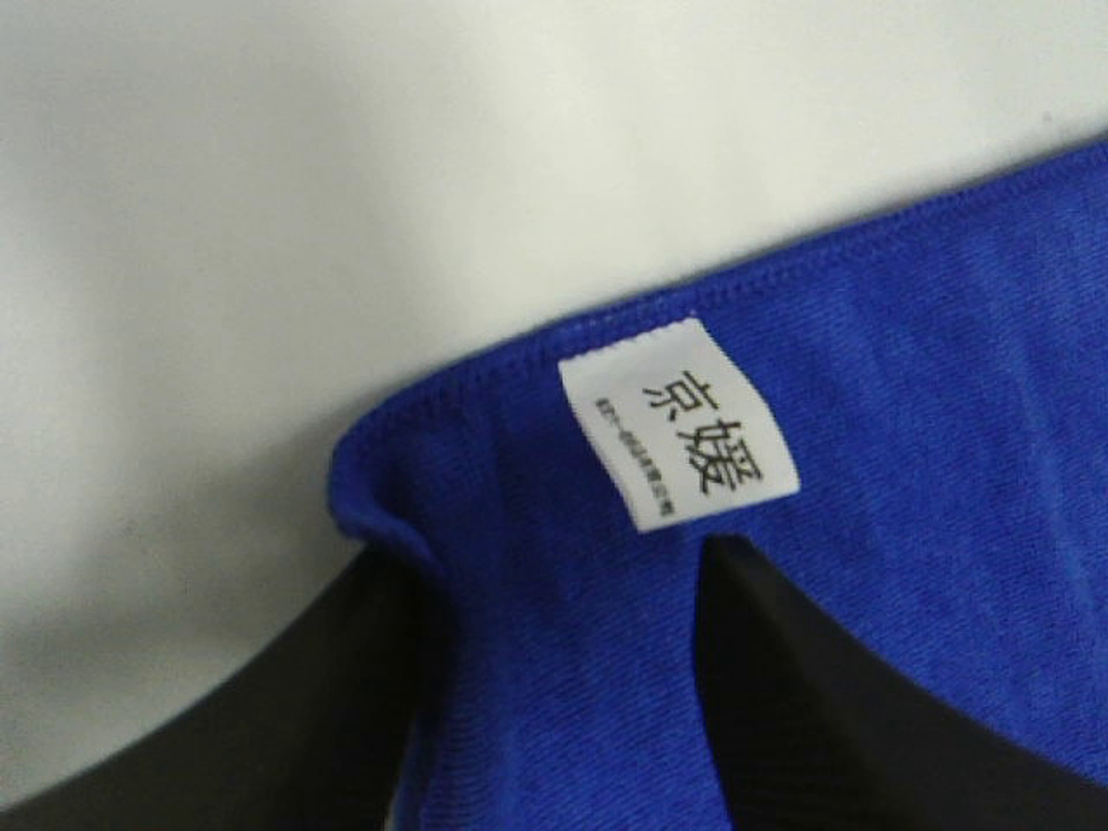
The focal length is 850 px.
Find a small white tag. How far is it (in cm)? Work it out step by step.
Position in the image: (682, 431)
Opposite edges: (648, 333), (707, 512)
Size in the image = √((707 - 648)² + (512 - 333)²) = 188 px
Physical size ≈ 2.9 cm
Depth = focal length · physical size / size in the image = 850 · 2.9 / 188 = 13.1 cm
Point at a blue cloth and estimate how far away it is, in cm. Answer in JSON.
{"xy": [921, 347], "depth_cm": 15.4}
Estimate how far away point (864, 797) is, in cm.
6.5
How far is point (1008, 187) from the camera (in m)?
0.159
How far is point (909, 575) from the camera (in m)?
0.153
